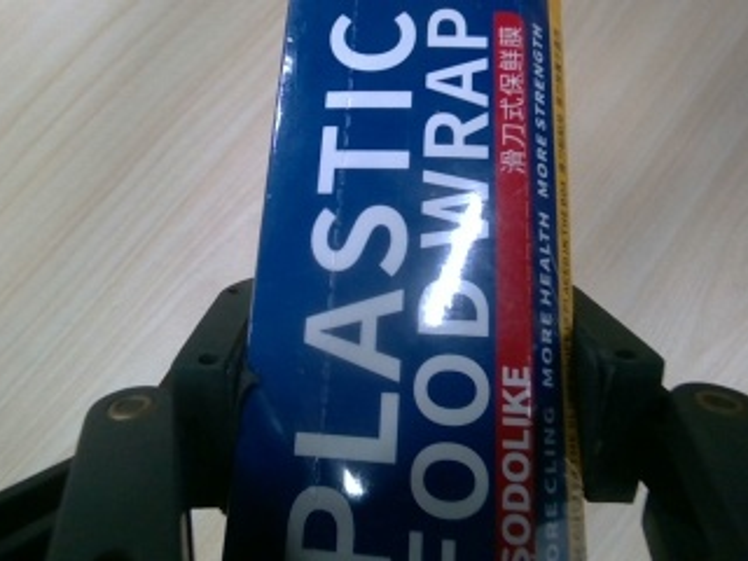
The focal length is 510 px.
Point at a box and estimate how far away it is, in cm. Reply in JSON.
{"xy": [405, 449], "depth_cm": 7.0}
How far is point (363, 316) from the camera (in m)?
0.075
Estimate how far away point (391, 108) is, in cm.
8.3
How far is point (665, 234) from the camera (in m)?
0.232
